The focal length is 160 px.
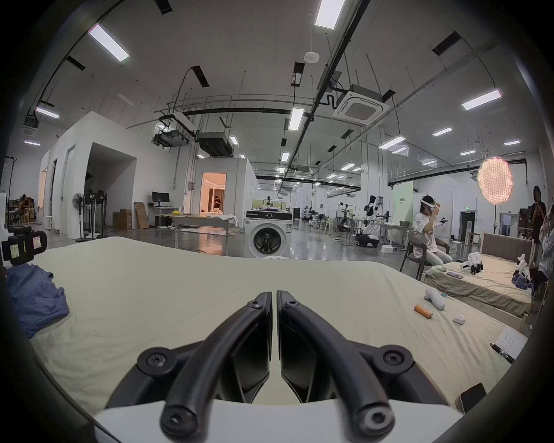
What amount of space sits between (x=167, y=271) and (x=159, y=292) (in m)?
0.19

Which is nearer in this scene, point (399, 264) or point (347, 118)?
point (399, 264)

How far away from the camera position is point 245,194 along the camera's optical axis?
7.13 metres

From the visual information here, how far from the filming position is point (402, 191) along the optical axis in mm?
4271

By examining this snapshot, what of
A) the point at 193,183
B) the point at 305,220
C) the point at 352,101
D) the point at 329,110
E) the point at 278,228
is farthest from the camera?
the point at 305,220

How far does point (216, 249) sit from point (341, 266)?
2930 millimetres

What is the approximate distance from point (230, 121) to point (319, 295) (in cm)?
849.3

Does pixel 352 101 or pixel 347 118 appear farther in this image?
pixel 347 118

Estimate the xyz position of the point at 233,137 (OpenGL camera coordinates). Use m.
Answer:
(-2.422, 4.720, -8.188)

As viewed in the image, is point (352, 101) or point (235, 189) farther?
point (235, 189)

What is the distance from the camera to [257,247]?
6.859 ft

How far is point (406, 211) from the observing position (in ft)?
13.40

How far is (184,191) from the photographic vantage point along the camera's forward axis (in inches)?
234.25

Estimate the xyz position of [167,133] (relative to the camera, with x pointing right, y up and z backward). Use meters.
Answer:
(-4.034, 3.256, -4.575)

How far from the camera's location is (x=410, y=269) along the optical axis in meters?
2.32

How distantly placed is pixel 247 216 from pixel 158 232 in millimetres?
3959

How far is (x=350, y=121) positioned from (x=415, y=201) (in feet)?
15.27

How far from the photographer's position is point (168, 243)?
10.275ft

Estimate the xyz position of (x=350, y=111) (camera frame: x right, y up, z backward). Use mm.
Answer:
(1662, 2520, -2952)

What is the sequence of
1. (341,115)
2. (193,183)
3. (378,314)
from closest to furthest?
(378,314) → (341,115) → (193,183)

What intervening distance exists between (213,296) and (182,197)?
6681mm

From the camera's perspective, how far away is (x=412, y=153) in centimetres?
673.2

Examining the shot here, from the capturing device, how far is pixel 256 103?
5.25m
